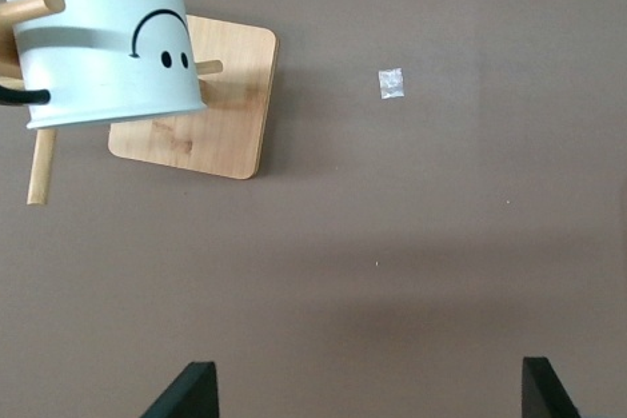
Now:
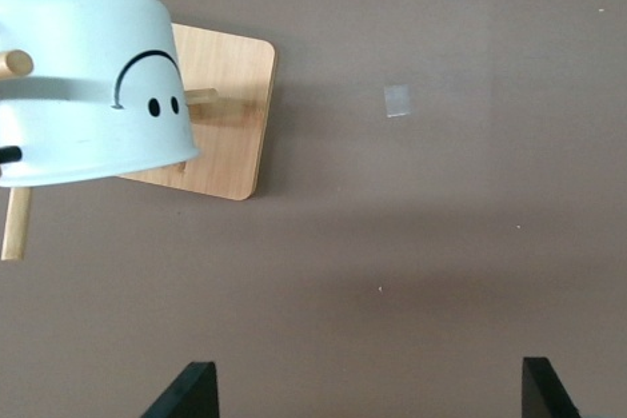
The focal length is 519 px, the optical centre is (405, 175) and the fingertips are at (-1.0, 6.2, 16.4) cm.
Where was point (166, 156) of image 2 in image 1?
[176, 104]
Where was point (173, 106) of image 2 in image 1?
[183, 61]
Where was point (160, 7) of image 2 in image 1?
out of view
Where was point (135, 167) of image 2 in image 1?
[149, 111]
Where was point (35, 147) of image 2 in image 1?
[61, 89]
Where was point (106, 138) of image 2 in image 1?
[123, 82]
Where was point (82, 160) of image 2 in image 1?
[102, 102]
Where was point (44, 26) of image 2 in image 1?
out of view
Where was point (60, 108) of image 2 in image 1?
[84, 54]
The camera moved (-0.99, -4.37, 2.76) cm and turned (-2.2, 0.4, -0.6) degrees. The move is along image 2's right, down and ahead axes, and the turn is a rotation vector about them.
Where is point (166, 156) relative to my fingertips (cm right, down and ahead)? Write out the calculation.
Match in image 1: (176, 104)
Lens distortion: small
With the camera's turn undone = (176, 104) rotated by (2.2, -0.4, 0.6) degrees = (171, 81)
Shift in y = 81 - 156 = -75 px
Pixels from centre = 81 - 175 = -94 px
Depth = (focal length * move down - pixels from centre * move ahead) / shift = (519 * (-4.37) - (-94) * 2.76) / (-75) = (-2268.03 - (-259.44)) / (-75) = -2008.59 / (-75) = 26.8 cm
Right of the camera ~ -12.5 cm
Down from the camera ~ -1.0 cm
Offset = (right, down, depth) - fingertips = (-12.5, -1.0, 26.8) - (-1.0, 6.2, 16.4) = (-11.5, -7.2, 10.4) cm
Would the fingertips close on that exact spot? no
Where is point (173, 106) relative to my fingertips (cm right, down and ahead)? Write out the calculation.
Match in image 1: (183, 61)
Lens distortion: small
With the camera's turn undone = (183, 61) rotated by (2.2, -0.4, 0.6) degrees = (178, 37)
Shift in y = 37 - 106 = -69 px
Pixels from centre = 37 - 175 = -138 px
Depth = (focal length * move down - pixels from centre * move ahead) / shift = (519 * (-4.37) - (-138) * 2.76) / (-69) = (-2268.03 - (-380.88)) / (-69) = -1887.15 / (-69) = 27.4 cm
Right of the camera ~ -12.4 cm
Down from the camera ~ -3.6 cm
Offset = (right, down, depth) - fingertips = (-12.4, -3.6, 27.4) - (-1.0, 6.2, 16.4) = (-11.4, -9.8, 11.0) cm
Would the fingertips close on that exact spot? no
